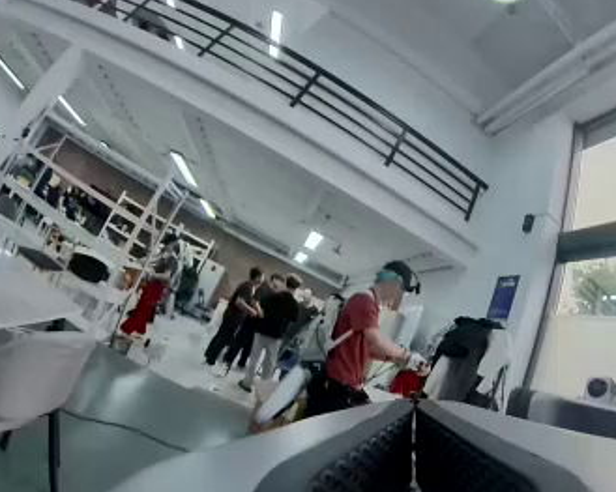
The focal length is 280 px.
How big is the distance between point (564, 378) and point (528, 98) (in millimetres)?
3482

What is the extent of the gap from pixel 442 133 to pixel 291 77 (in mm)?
2160

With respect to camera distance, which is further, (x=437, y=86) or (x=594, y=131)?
(x=437, y=86)

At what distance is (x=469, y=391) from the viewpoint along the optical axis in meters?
1.664

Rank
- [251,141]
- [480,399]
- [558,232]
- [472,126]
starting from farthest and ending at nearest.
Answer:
1. [472,126]
2. [251,141]
3. [558,232]
4. [480,399]

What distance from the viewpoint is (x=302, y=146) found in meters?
2.901

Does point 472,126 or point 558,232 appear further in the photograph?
point 472,126

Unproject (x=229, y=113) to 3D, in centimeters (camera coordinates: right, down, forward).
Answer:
(-84.5, -132.6, 286.5)

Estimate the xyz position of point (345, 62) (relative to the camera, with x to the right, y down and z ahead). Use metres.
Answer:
(0.366, -2.526, 3.562)

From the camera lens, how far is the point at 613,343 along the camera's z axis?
115.9 centimetres

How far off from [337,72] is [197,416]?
4085 mm

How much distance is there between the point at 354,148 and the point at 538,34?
2.970 meters

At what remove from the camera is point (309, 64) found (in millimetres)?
3270

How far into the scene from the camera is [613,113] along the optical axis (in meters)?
1.840

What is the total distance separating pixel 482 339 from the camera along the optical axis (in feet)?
5.943

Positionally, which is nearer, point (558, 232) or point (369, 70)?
point (558, 232)

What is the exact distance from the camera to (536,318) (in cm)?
183.2

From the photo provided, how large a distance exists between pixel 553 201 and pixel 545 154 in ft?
2.509

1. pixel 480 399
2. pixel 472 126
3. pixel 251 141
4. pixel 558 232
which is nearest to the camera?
pixel 480 399

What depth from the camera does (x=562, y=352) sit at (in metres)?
1.551

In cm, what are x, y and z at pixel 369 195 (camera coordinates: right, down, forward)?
(62.6, -53.9, 291.1)

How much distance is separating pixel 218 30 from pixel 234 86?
3.947ft

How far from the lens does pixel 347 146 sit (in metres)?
2.893
